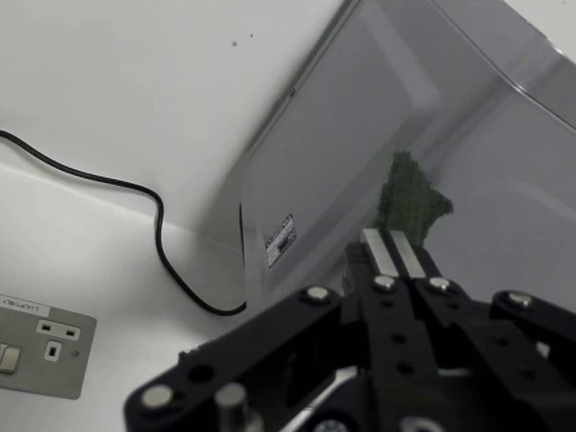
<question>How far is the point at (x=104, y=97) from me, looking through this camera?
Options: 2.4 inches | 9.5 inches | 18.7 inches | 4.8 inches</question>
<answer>18.7 inches</answer>
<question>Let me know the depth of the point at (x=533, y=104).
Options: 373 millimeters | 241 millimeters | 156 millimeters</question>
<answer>241 millimeters</answer>
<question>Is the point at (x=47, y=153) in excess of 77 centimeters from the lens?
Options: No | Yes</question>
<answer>No</answer>
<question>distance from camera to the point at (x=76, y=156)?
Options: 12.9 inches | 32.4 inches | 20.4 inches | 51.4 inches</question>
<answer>20.4 inches</answer>
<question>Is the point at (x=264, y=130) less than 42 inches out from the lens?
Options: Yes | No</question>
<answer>Yes</answer>
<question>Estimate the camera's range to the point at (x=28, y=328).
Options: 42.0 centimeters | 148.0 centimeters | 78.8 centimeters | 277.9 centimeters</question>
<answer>42.0 centimeters</answer>
